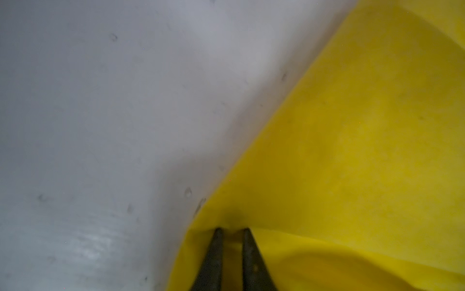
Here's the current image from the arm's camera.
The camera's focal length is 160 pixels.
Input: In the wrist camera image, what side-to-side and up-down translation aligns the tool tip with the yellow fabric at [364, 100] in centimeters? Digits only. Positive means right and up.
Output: [8.4, 6.3]
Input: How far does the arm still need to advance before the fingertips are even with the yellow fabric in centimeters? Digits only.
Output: 4.0
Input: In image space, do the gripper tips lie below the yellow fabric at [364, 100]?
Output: yes
